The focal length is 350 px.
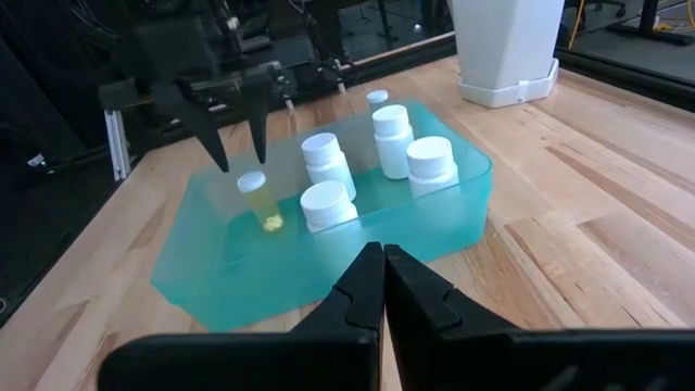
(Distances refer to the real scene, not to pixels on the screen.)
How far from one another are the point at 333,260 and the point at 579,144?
284 mm

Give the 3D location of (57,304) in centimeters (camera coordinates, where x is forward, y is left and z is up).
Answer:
(37.1, 31.6, -11.5)

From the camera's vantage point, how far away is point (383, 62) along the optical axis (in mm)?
743

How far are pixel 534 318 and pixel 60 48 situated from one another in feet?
2.711

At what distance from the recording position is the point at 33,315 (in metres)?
0.365

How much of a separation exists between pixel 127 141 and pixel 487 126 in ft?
2.218

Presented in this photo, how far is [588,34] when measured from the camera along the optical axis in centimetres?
326.0

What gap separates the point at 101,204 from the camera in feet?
1.849

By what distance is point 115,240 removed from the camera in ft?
1.485

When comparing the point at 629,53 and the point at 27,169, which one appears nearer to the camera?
the point at 27,169

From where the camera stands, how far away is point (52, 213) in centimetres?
57.7

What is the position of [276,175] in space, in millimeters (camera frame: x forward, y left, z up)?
(403, 88, 24)

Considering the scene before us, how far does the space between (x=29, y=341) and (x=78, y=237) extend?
194 millimetres

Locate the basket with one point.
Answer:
(325, 285)

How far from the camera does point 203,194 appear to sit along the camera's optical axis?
1.238 feet

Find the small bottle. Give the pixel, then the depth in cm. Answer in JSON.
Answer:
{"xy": [252, 181], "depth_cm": 33.9}

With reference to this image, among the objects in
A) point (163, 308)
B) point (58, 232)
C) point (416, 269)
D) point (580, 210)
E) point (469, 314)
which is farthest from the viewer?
point (58, 232)

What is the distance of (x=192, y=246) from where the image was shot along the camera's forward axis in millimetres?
314

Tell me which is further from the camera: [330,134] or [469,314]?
[330,134]
